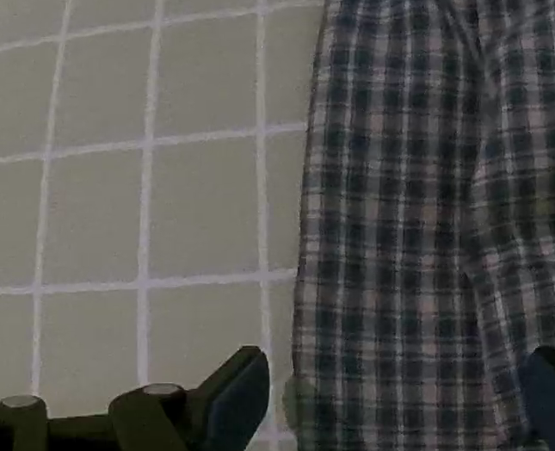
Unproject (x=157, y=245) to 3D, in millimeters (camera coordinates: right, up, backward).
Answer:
(-36, -6, -187)

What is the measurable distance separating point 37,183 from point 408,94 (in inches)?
4.73

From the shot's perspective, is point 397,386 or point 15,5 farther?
point 15,5

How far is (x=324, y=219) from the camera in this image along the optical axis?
175 millimetres

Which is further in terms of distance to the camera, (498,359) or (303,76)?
(303,76)

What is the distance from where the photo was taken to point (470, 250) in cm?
16.6

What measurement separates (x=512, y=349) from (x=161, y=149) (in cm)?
11.8

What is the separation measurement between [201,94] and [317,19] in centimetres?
4.4

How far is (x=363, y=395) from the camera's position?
0.536 ft

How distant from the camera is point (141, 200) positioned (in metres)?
0.19

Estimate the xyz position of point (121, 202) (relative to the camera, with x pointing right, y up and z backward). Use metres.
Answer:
(-0.048, 0.007, -0.192)

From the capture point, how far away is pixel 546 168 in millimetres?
155

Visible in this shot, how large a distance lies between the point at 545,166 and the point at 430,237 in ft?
0.12

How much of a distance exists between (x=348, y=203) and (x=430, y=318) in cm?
3.9

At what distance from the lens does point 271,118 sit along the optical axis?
0.630 ft

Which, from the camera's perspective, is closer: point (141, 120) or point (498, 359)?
point (498, 359)

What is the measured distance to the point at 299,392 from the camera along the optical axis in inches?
6.51

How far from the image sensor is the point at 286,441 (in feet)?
0.55

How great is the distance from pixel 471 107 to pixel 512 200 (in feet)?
0.11

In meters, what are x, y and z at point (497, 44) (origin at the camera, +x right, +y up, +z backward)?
(0.064, 0.054, -0.177)

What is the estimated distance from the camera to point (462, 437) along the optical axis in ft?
0.52
